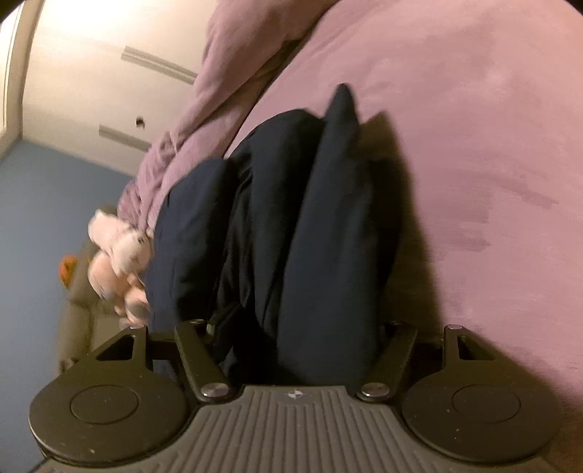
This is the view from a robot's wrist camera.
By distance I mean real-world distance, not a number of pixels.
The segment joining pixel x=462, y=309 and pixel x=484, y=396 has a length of 6.9 centimeters.
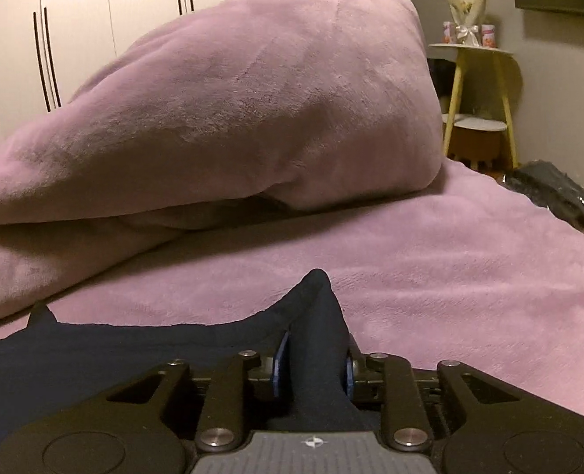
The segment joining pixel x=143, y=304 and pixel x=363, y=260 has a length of 15.3 centimeters.
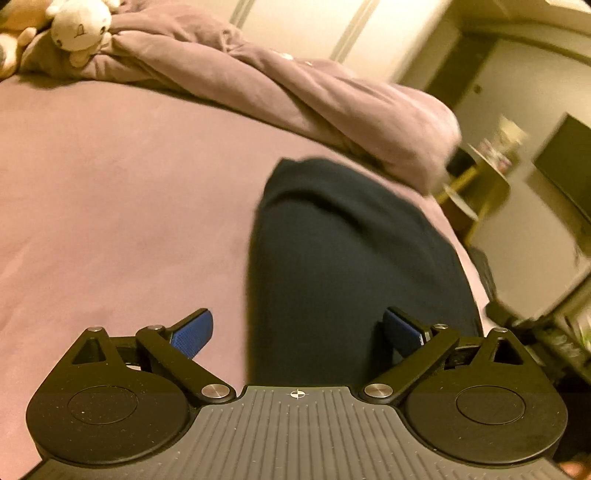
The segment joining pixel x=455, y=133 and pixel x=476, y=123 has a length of 224.8 centimeters.
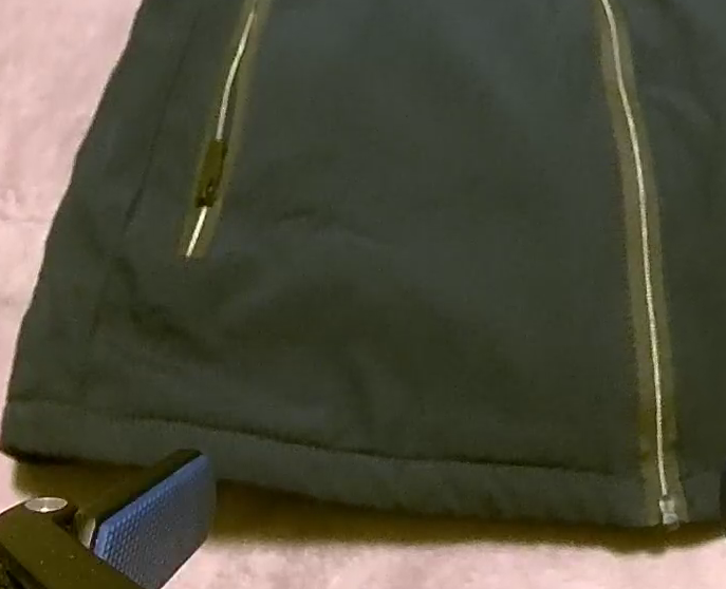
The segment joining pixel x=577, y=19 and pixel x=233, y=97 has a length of 17.2 centimeters.
